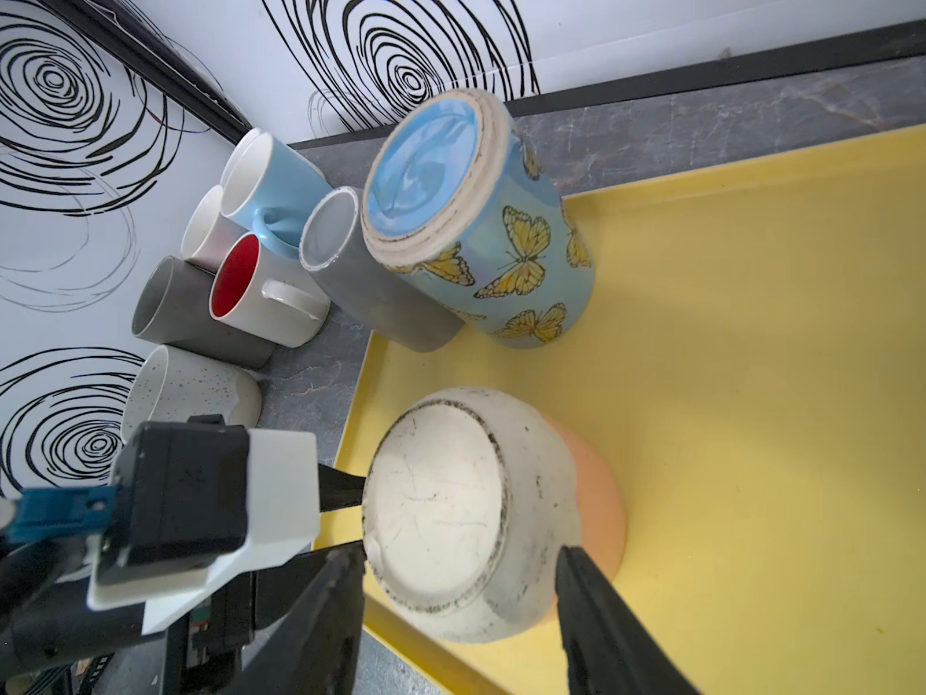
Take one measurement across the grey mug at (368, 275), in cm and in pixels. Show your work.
Actual size ≈ 11.7 cm
Endpoints: (314, 207), (428, 351)
Size in the image = √((428 - 314)² + (351 - 207)²) = 184 px
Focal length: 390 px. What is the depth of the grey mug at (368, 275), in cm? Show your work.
Depth = focal length × actual size / size in the image = 390 × 11.7 / 184 = 24.8 cm
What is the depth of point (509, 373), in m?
0.25
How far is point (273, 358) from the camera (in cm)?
43.0
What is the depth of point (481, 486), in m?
0.13
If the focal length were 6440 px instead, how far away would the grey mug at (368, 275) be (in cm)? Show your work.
Depth = focal length × actual size / size in the image = 6440 × 11.7 / 184 = 409.5 cm
